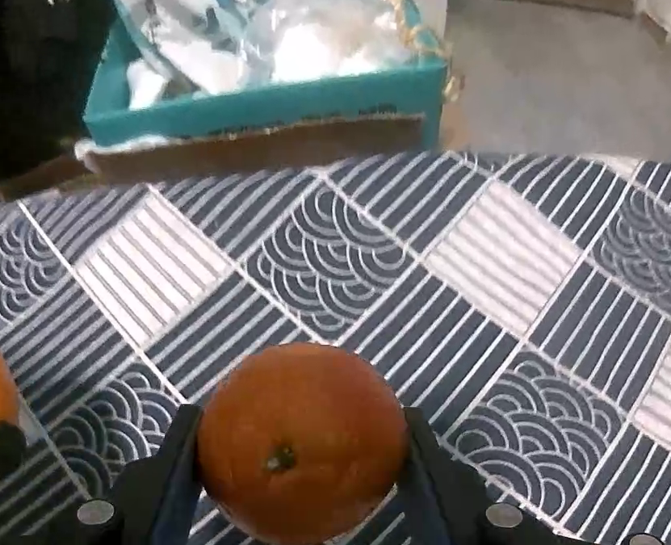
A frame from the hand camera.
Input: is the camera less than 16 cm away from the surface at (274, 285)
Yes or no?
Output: no
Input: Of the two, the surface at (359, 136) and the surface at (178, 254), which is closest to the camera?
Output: That's the surface at (178, 254).
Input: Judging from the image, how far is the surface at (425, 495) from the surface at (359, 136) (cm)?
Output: ~42.6 cm
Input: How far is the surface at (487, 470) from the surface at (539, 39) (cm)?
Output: Approximately 134.0 cm.
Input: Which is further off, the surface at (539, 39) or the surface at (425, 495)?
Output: It would be the surface at (539, 39).
